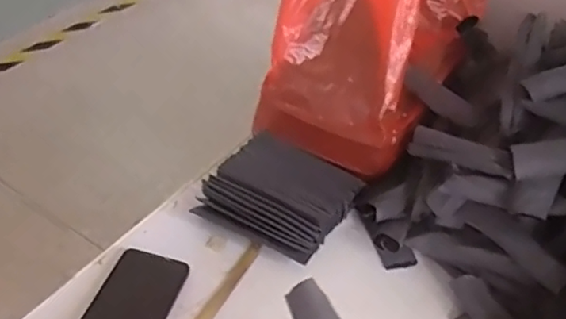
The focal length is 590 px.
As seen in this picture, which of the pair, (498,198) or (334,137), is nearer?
(498,198)

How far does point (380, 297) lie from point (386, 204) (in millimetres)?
109

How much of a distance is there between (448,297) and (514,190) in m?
0.15

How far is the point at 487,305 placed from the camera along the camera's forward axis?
0.60 meters

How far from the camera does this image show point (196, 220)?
0.71 m

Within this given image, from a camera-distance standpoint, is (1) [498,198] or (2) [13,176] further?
(2) [13,176]

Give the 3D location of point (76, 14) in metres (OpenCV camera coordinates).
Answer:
(-0.873, -0.610, 2.562)

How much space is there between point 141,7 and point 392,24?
2.34 metres

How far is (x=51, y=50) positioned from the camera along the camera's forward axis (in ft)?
7.71

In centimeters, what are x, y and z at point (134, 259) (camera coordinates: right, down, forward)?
(-16.5, 11.1, 65.3)

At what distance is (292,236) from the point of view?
2.212 ft

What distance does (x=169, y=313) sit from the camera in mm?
610

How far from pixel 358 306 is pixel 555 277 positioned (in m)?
0.20

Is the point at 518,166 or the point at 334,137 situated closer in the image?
the point at 518,166

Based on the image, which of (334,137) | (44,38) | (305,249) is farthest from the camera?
(44,38)

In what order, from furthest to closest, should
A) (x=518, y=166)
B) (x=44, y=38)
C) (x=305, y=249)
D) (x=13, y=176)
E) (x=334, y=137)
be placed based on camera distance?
(x=44, y=38), (x=13, y=176), (x=334, y=137), (x=305, y=249), (x=518, y=166)

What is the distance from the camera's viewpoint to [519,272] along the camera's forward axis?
61.9 centimetres

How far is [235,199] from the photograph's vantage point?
27.75 inches

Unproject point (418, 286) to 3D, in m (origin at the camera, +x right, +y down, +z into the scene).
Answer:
(0.154, 0.144, 0.659)

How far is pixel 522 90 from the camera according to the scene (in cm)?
62.0

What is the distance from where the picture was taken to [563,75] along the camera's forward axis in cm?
59.3

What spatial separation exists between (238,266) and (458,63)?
398mm

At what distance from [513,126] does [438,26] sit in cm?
23.0
